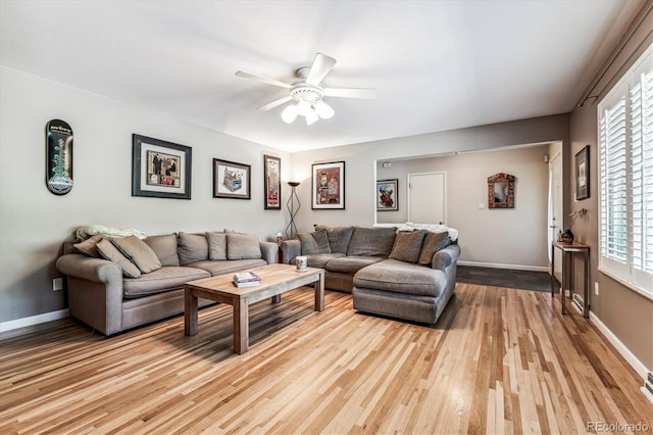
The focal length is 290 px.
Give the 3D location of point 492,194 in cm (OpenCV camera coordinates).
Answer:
(326, -45, 570)

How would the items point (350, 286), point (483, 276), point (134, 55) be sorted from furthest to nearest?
point (483, 276) > point (350, 286) > point (134, 55)

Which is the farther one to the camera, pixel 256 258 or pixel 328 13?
pixel 256 258

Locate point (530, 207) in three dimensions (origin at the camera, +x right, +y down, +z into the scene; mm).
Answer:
(3779, -180, 5379)

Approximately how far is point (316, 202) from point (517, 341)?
3.96 metres

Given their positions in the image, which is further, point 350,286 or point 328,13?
point 350,286

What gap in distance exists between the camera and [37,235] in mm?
2814

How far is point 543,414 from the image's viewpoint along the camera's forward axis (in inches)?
60.9

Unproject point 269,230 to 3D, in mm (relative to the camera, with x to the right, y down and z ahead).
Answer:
(-1089, 245, 5570)

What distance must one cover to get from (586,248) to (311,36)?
3.28 m

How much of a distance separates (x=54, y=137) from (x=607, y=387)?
4.94 metres

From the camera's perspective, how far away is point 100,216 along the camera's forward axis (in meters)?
3.26

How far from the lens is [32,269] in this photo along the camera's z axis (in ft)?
9.19

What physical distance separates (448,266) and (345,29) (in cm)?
254

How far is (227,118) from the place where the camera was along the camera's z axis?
400cm

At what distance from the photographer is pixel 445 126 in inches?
168

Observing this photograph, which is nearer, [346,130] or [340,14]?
[340,14]

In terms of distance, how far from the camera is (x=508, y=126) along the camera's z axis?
13.2 feet

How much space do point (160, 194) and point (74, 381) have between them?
243cm

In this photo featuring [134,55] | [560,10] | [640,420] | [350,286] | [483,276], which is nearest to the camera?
[640,420]

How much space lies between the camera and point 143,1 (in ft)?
5.91

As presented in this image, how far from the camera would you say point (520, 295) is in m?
3.78

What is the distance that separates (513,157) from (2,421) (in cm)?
698
